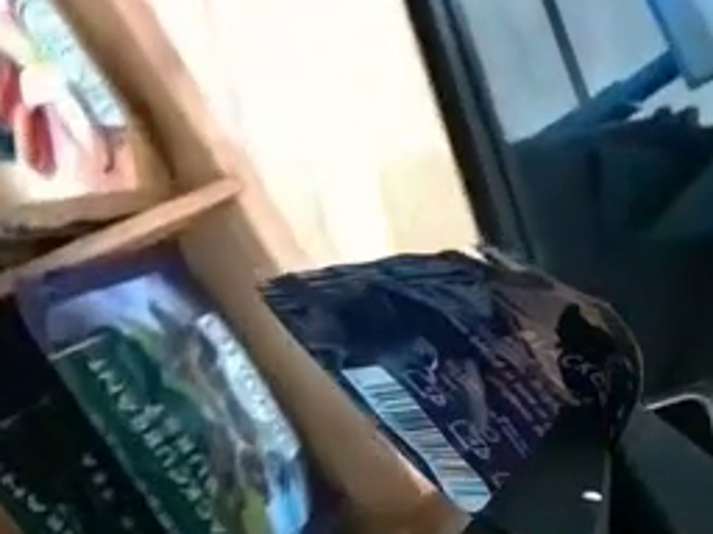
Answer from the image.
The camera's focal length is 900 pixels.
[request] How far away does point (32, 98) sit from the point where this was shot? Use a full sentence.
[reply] The range from the camera to point (32, 98) is 152 millimetres.
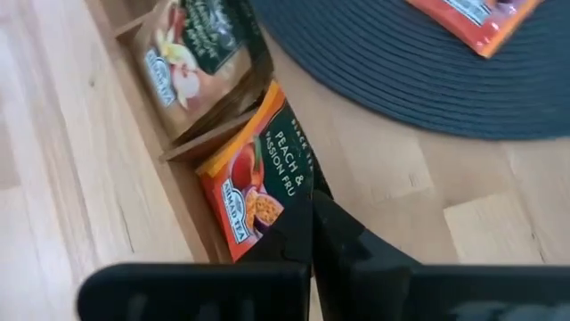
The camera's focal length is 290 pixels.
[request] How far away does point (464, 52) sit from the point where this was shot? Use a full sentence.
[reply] The range from the camera to point (464, 52) is 182 millimetres.
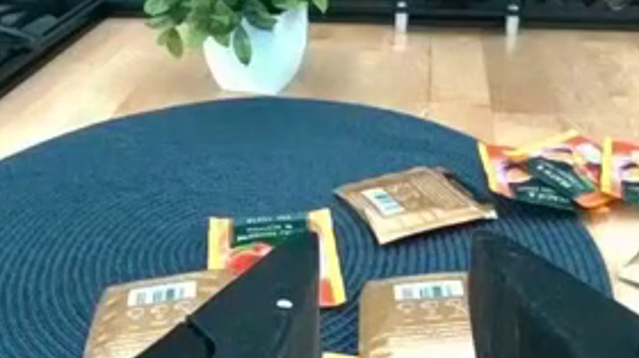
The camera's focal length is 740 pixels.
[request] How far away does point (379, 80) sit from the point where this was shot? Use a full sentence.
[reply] The range from the camera to point (379, 80) is 601 millimetres.
